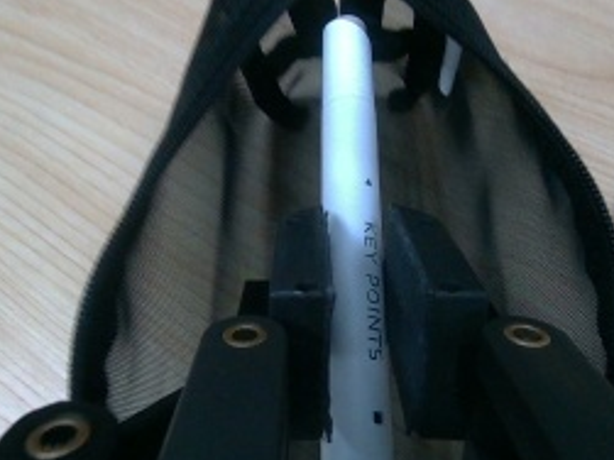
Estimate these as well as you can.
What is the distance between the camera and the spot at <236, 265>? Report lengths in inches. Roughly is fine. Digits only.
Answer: 7
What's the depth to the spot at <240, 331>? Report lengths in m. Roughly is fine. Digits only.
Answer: 0.07
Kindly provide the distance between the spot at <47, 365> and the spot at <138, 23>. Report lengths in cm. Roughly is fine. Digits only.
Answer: 14
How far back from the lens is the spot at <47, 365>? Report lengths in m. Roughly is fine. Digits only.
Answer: 0.17
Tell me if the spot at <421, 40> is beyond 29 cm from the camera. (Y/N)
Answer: N.
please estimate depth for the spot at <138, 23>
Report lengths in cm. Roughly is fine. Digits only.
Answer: 22
